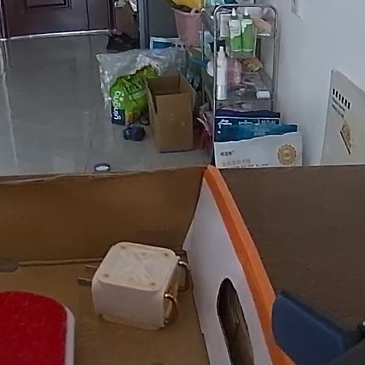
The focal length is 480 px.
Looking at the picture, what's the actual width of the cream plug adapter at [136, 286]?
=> 4.8 cm.
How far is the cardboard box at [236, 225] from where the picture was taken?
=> 24.0 cm.
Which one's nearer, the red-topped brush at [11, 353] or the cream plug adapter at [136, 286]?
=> The red-topped brush.
